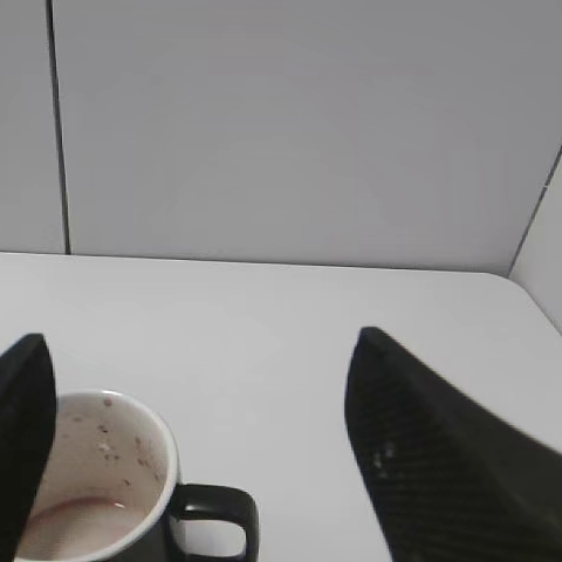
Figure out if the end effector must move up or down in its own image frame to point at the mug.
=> Down
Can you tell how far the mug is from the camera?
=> 11.2 inches
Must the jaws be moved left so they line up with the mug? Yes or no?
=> Yes
